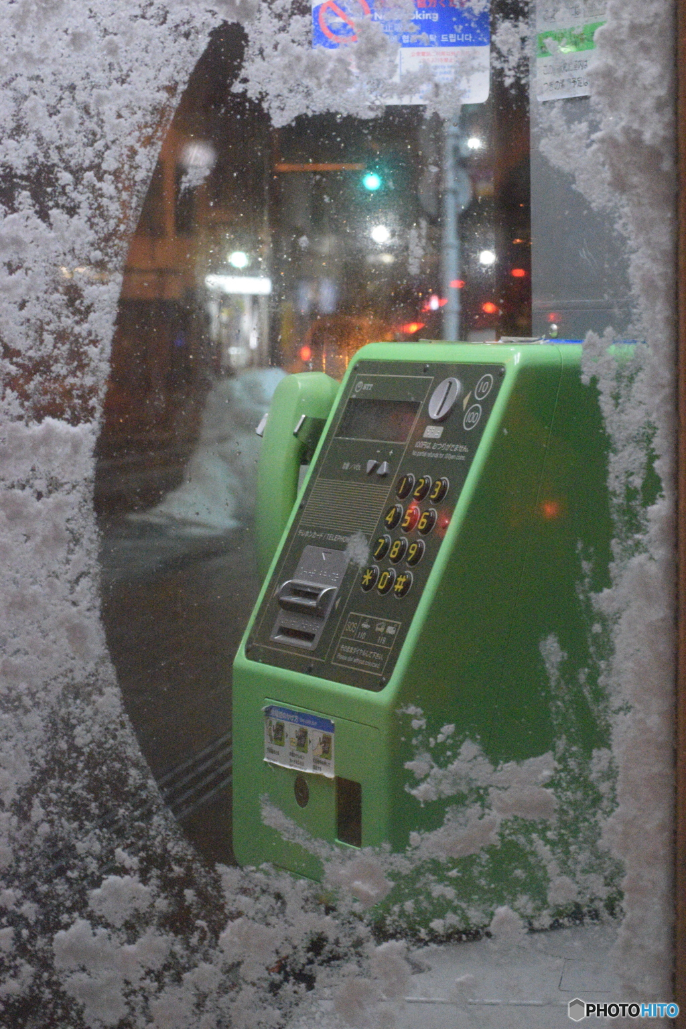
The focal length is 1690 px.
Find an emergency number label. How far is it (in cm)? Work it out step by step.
Location: (298, 741)
Edge pixels: (264, 718), (332, 762)
Apparent size = √((332 - 264)² + (762 - 718)²) = 81 px
True size ≈ 7.0 cm
Distance from the camera = focal length × true size / apparent size = 1690 × 7.0 / 81 = 146.0 cm
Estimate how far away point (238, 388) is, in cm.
181.1
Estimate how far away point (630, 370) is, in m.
1.303
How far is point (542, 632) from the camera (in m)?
1.431
